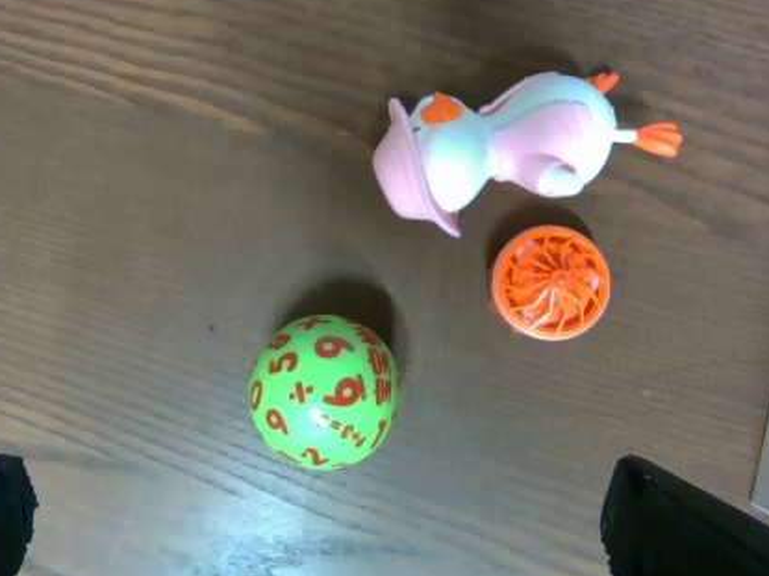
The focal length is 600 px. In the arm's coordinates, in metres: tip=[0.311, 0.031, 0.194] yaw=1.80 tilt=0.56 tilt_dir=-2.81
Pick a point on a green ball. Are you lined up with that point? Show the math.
Green ball: pixel (325, 388)
Spot straight below the gripper: (327, 398)
Gap right in the image ≈ -0.001 m
Gap up in the image ≈ 0.004 m
Image right, in the arm's axes = (cos(yaw), sin(yaw)) = (cos(1.80), sin(1.80)) = (-0.227, 0.974)
Image up, in the arm's axes = (-sin(yaw), cos(yaw)) = (-0.974, -0.227)
Move = gap right * image right + gap up * image up = -0.001 * (-0.227, 0.974) + 0.004 * (-0.974, -0.227) = (-0.004, -0.002) m
Goal = tip + move = (0.311, 0.031) + (-0.004, -0.002) = (0.307, 0.029) m
Distance to move = sqrt((-0.004)^2 + (-0.002)^2) = 0.004 m
Lined up (within 0.02 m)? 0.004 < 0.02, so yes
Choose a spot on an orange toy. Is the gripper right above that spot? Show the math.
Orange toy: pixel (551, 273)
Spot straight below the gripper: (327, 398)
Gap right in the image ≈ 0.100 m
Gap up in the image ≈ 0.053 m
Image right, in the arm's axes = (cos(yaw), sin(yaw)) = (cos(1.80), sin(1.80)) = (-0.227, 0.974)
Image up, in the arm's axes = (-sin(yaw), cos(yaw)) = (-0.974, -0.227)
Move = gap right * image right + gap up * image up = 0.100 * (-0.227, 0.974) + 0.053 * (-0.974, -0.227) = (-0.074, 0.085) m
Goal = tip + move = (0.311, 0.031) + (-0.074, 0.085) = (0.237, 0.116) m
Distance to move = sqrt((-0.074)^2 + 0.085^2) = 0.113 m
Lined up (within 0.02 m)? 0.113 >= 0.02, so no
